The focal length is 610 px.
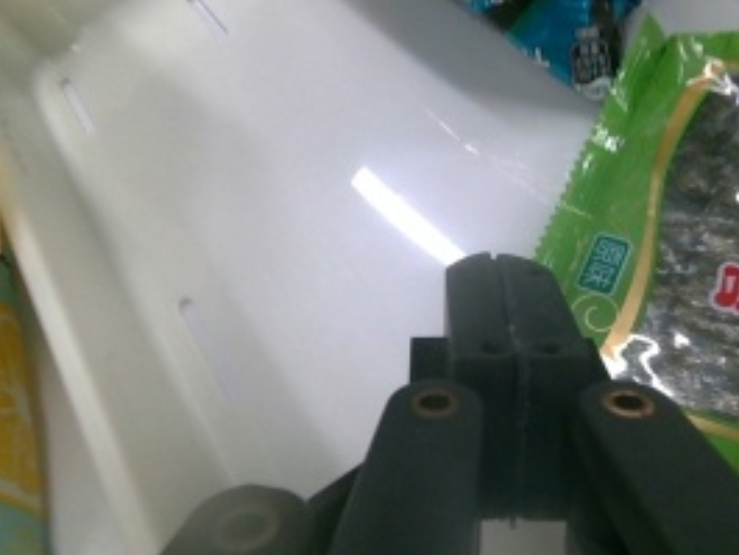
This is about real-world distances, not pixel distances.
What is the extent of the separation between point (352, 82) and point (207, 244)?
0.07m

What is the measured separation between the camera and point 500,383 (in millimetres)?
76

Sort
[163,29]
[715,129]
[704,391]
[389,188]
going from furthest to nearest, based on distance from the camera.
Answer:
[163,29]
[389,188]
[715,129]
[704,391]

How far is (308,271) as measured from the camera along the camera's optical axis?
163mm

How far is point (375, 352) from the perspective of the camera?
0.15 meters

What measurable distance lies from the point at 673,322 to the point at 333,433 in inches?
3.13

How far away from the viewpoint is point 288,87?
7.61 inches

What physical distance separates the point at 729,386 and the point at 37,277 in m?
0.14

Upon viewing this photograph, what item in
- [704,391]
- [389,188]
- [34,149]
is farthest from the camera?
[34,149]

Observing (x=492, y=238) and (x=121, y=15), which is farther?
(x=121, y=15)

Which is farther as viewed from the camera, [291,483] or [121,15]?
[121,15]

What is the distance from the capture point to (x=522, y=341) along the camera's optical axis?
0.08 metres

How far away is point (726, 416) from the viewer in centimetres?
8.9

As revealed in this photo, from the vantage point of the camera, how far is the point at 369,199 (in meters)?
0.17

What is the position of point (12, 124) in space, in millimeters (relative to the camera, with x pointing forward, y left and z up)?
(187, 102, 45)

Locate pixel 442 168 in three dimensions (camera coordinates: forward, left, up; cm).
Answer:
(16.2, -2.0, 2.9)

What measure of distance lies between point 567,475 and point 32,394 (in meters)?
0.15

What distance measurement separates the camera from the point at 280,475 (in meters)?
0.14

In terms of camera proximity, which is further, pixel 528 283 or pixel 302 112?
pixel 302 112

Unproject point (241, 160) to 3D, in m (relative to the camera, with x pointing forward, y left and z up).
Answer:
(0.187, 0.038, 0.035)

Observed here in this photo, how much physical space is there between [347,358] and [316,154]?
63mm

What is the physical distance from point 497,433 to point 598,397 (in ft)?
0.05

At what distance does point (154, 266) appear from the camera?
0.593 feet
